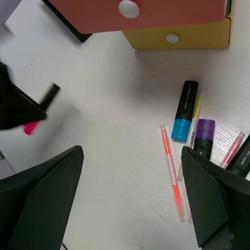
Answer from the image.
30 cm forward along the gripper axis — would that still leave it short of the blue-capped highlighter @ (x=185, y=112)? Answer: Nope
Before grasping the yellow drawer @ (x=182, y=39), does the gripper need to go left? Answer: Nope
Looking down the gripper's axis, how far ahead of the tips is the yellow drawer @ (x=182, y=39)? Answer: About 26.4 cm, forward only.
How far sideways must you move the gripper to be aligned with the blue-capped highlighter @ (x=185, y=112)? Answer: Estimate: 7.8 cm to the right.
